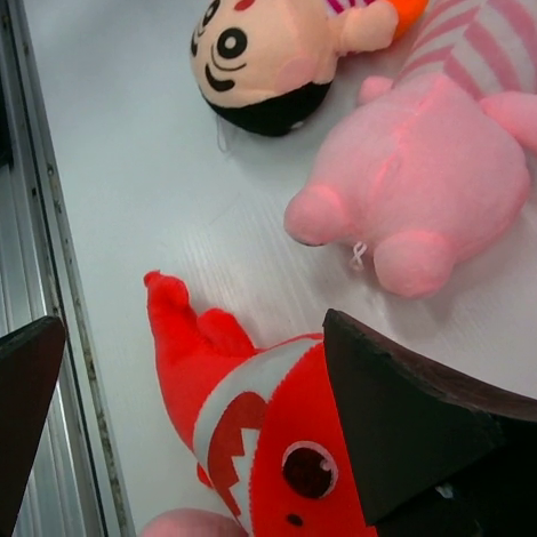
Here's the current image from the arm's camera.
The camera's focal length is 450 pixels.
Compute the lateral displacement of the pink striped animal at column 419, row 179 from the center of the fingertips.
[A] left 11.3 cm
[B] right 11.3 cm
=> B
Where does the red shark at column 253, row 410 sit laterally compared with the fingertips?
[A] right 2.6 cm
[B] left 2.6 cm
=> A
how much further does the gripper need to advance to be level with the pink striped animal at column 419, row 179
[A] 9.7 cm
[B] 6.8 cm
[C] 13.9 cm
=> A
Depth reading at the red shark at column 253, row 410?
[A] 40.6 cm
[B] 154.5 cm
[C] 79.2 cm
[D] 20.8 cm
=> D
